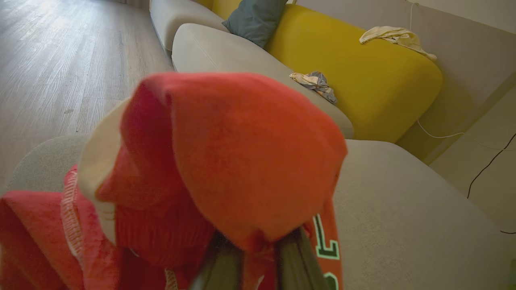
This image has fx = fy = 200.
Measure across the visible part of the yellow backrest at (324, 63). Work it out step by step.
Real size ≈ 92.5 cm
Opposite edges: (271, 37), (422, 113)
Size in the image = √((422 - 271)² + (113 - 37)²) = 169 px
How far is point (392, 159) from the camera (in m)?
0.585
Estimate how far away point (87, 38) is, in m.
1.293
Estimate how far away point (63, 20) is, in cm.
138.8
